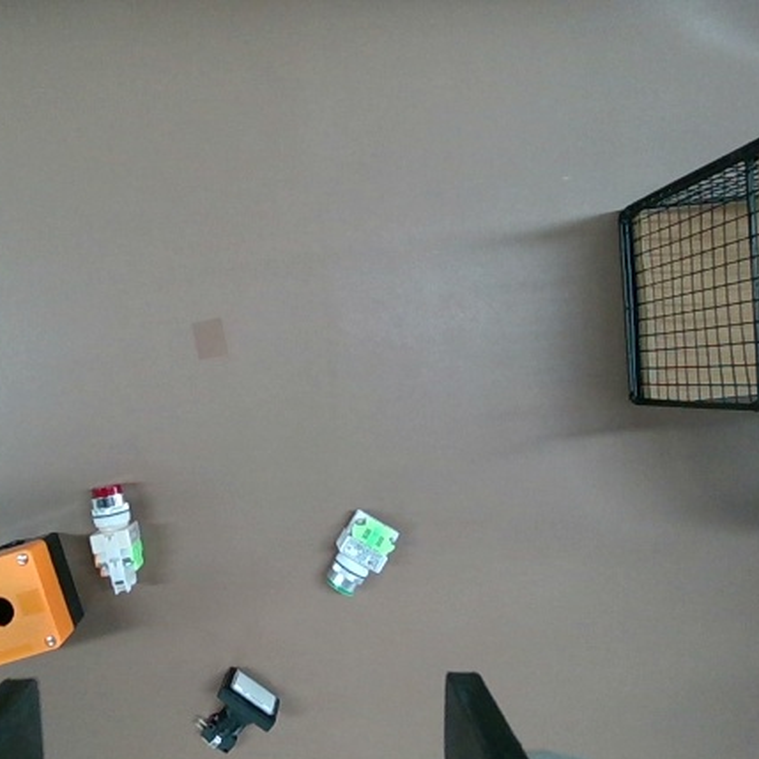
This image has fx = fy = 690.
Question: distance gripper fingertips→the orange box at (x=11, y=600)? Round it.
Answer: 39 cm

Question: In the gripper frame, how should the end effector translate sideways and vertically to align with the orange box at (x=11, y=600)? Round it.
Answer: left: 19 cm, down: 9 cm

